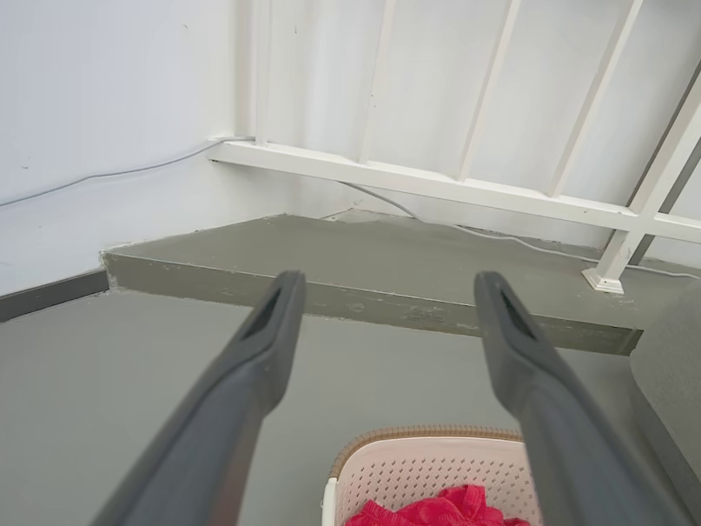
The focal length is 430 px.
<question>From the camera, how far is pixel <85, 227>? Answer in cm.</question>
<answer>69.8 cm</answer>
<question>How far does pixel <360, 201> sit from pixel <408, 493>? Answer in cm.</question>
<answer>71.1 cm</answer>
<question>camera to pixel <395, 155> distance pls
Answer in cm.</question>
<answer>101.4 cm</answer>
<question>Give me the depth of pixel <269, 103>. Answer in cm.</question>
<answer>79.5 cm</answer>
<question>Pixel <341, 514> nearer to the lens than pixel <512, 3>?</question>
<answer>Yes</answer>
